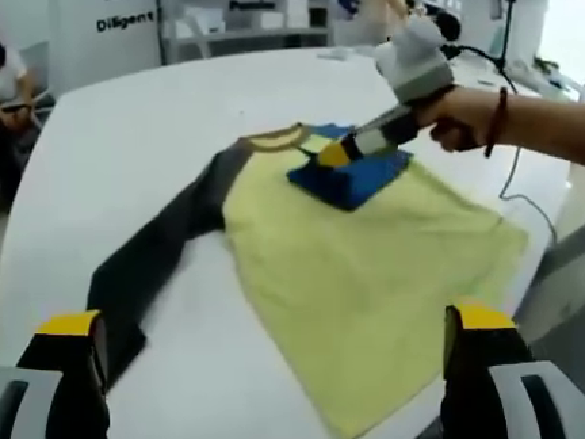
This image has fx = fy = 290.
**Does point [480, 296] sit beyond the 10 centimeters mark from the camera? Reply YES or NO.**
YES

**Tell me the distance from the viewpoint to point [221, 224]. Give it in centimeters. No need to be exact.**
32

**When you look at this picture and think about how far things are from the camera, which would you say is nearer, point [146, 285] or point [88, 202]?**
point [146, 285]

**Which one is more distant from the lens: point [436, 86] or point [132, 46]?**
point [132, 46]

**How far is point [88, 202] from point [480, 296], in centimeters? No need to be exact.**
51

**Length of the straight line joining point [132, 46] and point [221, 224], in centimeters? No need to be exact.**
253

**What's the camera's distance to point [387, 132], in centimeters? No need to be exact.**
26

